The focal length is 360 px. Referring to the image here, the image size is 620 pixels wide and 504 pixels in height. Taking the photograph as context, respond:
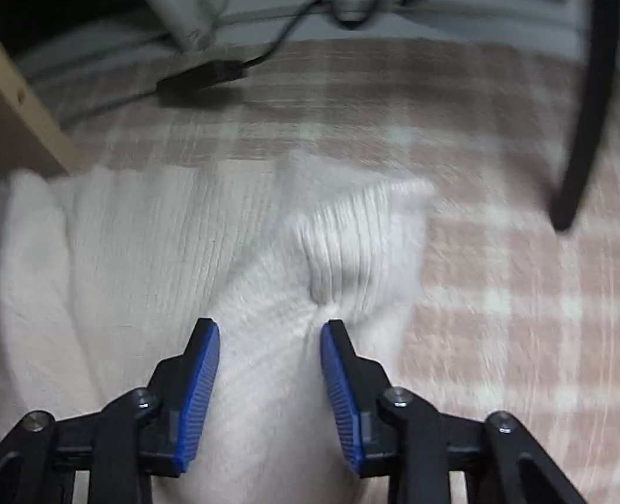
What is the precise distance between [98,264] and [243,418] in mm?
116

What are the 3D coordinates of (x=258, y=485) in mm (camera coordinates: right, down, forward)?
(-18, 94, 123)

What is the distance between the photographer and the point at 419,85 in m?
0.194

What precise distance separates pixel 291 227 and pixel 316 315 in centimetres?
3.5

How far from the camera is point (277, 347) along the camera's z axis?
13.2cm

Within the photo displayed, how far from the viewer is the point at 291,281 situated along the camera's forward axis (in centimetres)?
13.9

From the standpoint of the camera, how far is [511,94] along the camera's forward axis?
18.3 centimetres

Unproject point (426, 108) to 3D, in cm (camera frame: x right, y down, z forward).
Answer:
(6.8, -8.0, 18.9)

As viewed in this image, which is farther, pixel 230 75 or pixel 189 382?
pixel 230 75

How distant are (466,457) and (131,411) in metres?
0.079

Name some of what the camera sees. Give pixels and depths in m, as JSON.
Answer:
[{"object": "black adapter", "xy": [203, 77], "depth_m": 0.204}, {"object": "sweater", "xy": [162, 254], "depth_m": 0.173}]

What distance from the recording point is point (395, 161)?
7.24 inches

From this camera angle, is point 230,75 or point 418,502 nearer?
point 418,502

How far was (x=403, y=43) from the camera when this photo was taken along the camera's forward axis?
20.6cm

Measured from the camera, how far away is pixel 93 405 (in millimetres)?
144

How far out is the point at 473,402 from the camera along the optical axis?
144mm

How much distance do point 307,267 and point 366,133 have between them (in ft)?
0.310
